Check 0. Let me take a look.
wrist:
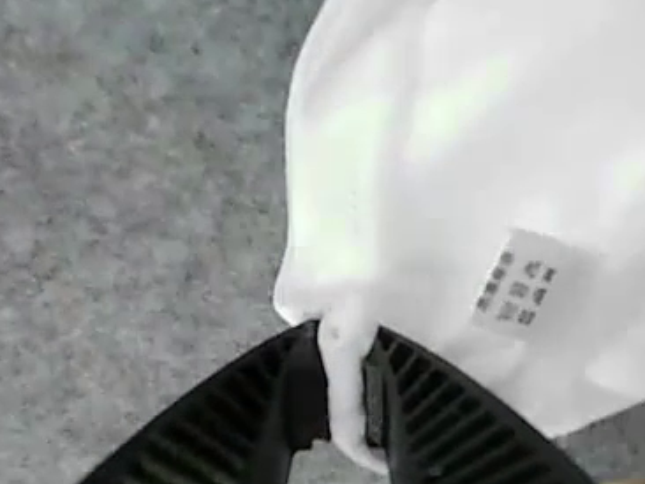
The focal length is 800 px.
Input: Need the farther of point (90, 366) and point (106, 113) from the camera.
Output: Point (90, 366)
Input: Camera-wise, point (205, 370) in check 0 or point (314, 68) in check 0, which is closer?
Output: Point (314, 68) in check 0
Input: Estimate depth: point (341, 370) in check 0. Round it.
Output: 12cm
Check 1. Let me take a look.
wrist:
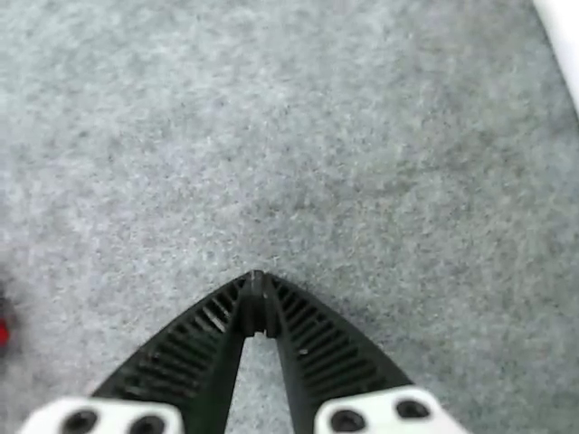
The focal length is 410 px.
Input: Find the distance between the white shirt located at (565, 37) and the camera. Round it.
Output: 11cm
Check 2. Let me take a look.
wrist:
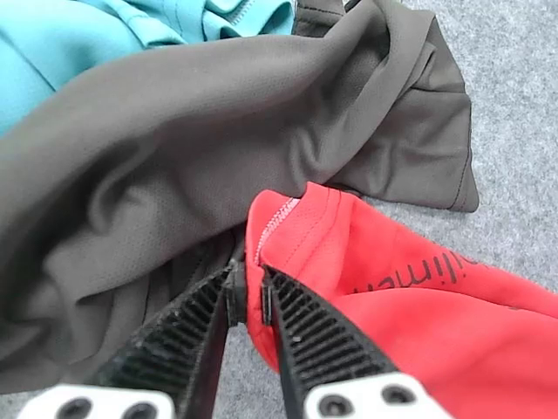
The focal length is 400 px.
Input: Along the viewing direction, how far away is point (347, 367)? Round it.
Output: 8cm
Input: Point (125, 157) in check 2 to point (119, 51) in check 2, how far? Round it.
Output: 4cm
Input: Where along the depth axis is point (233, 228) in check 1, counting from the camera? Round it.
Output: 13cm
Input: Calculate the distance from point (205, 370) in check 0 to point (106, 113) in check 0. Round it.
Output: 6cm
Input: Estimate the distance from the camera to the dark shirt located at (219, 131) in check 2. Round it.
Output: 15cm
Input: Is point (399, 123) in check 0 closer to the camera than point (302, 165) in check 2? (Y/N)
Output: Y
